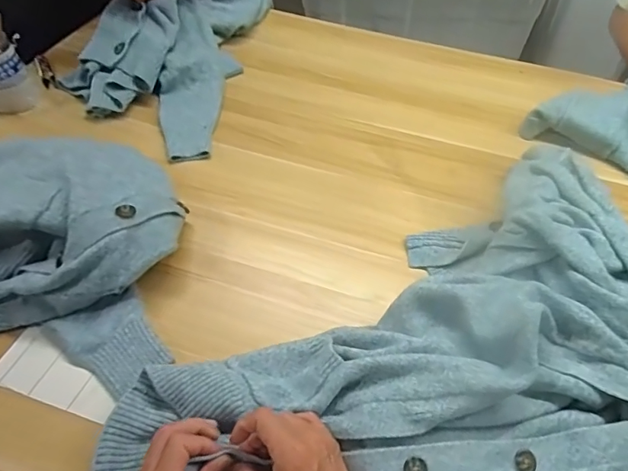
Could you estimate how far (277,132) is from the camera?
79.7cm

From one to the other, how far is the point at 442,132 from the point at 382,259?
321 mm

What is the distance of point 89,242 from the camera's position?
0.564 m

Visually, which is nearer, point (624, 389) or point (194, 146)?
point (624, 389)

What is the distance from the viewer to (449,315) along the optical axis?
49.7 cm

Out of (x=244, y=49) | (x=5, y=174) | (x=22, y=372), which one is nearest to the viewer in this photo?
(x=22, y=372)

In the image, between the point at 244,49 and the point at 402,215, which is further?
the point at 244,49

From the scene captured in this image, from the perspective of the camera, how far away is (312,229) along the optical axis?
27.92 inches

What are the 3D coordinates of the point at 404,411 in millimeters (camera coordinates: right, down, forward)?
(91, 173, 436)

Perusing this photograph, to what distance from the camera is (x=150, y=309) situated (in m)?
0.595

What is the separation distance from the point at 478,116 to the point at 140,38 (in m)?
0.621

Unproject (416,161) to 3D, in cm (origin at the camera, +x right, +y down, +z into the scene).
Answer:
(18.1, -12.7, 77.1)

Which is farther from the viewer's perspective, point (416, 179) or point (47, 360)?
point (416, 179)

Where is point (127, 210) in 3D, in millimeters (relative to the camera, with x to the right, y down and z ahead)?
(-222, -30, 591)

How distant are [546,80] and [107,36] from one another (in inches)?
32.60

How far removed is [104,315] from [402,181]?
0.470 metres

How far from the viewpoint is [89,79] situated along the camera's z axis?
834 millimetres

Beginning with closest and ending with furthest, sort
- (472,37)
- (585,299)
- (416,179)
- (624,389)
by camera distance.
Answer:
(624,389) → (585,299) → (416,179) → (472,37)

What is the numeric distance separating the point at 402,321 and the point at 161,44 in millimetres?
646

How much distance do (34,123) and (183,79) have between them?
0.865ft

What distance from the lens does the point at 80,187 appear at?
58.8cm

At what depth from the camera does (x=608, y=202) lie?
54.8 centimetres

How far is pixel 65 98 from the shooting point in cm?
87.0
